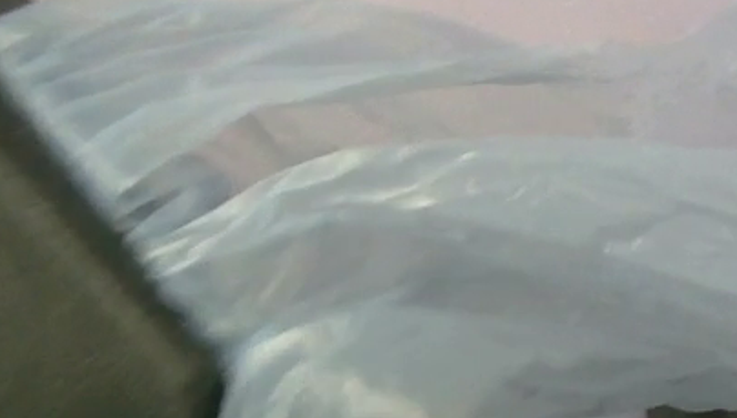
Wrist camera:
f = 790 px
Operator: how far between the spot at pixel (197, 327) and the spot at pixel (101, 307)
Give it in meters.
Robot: 0.008
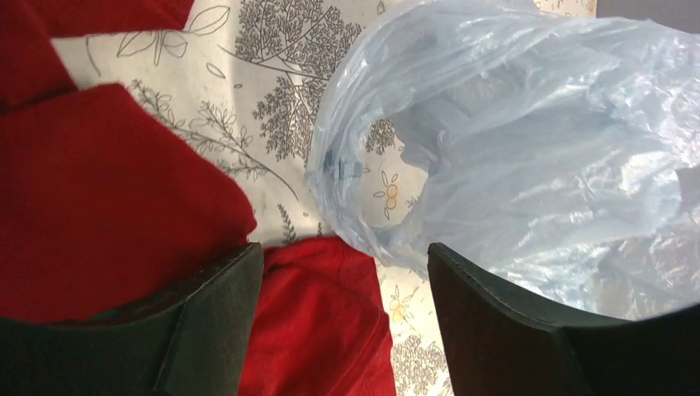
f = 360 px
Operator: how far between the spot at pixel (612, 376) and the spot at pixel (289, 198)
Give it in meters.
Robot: 0.154
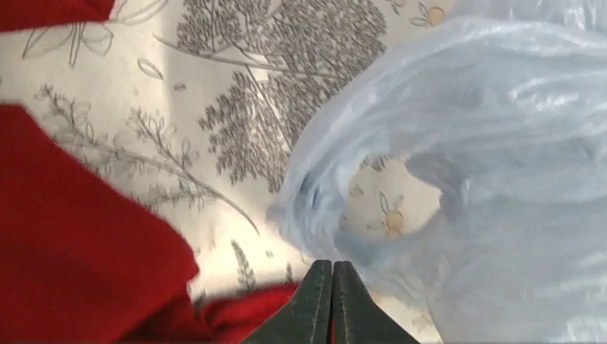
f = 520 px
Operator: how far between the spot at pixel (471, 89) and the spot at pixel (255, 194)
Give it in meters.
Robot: 0.089
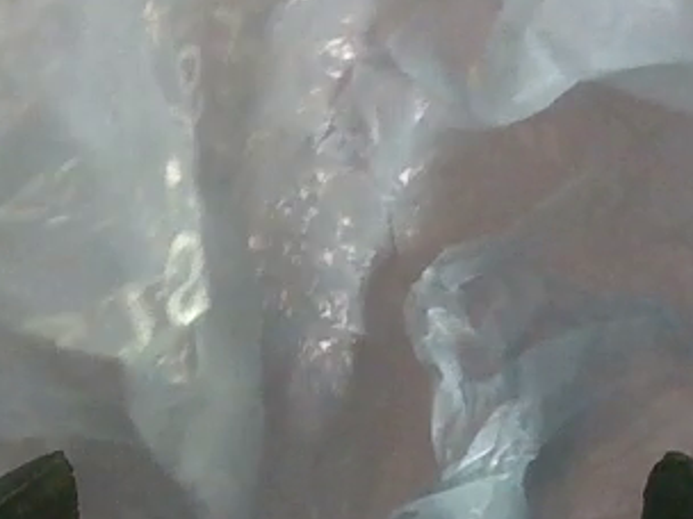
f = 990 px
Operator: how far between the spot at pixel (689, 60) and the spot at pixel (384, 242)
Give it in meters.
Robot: 0.056
